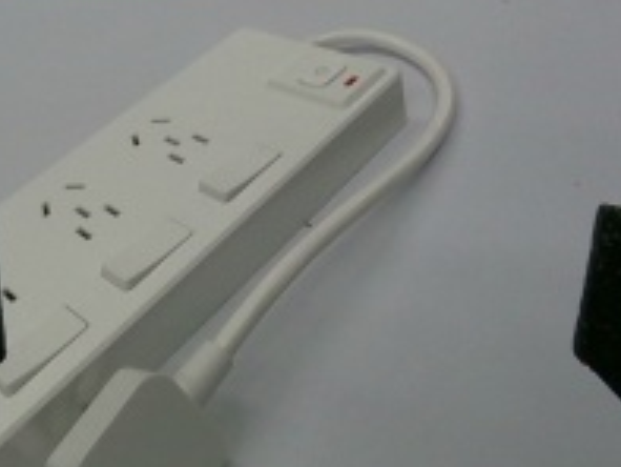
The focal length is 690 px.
- Camera distance of the spot at pixel (389, 187)?
- Around 236 millimeters
- What's the depth of the spot at pixel (345, 358) in this frame?
- Around 206 millimeters
- How far is the spot at pixel (74, 437) from the power strip @ (184, 219)?
- Around 83 millimeters
- which one closer to camera, the spot at pixel (74, 437) or the power strip @ (184, 219)?
- The spot at pixel (74, 437)
